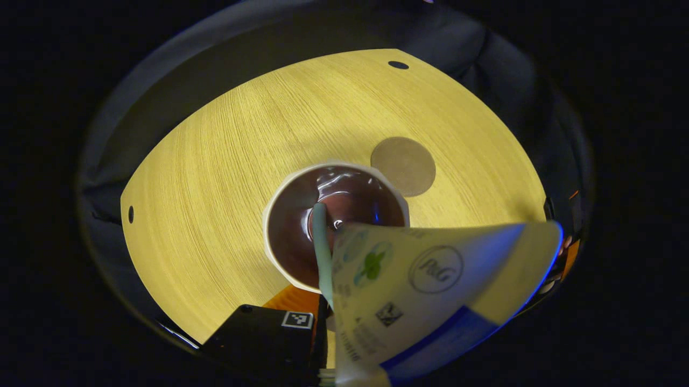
### distance camera the surface at (422, 224)
27.5 centimeters

### Distance from the surface at (380, 112) to the surface at (210, 115)?
42.0 centimeters

### how far away is the surface at (354, 143) from the camera in this shot
29.1 centimeters

### Now find how far the surface at (354, 143) is from the surface at (422, 224).
20.3 centimeters

### From the surface at (204, 130), how far is the surface at (211, 187)?
18.3 centimeters

### Find the depth of the surface at (380, 112).
31.0 centimeters

### At what distance from the camera does the surface at (211, 187) appear?
27.3 centimeters

### I'd like the distance from the camera to the surface at (312, 116).
29.7 centimeters

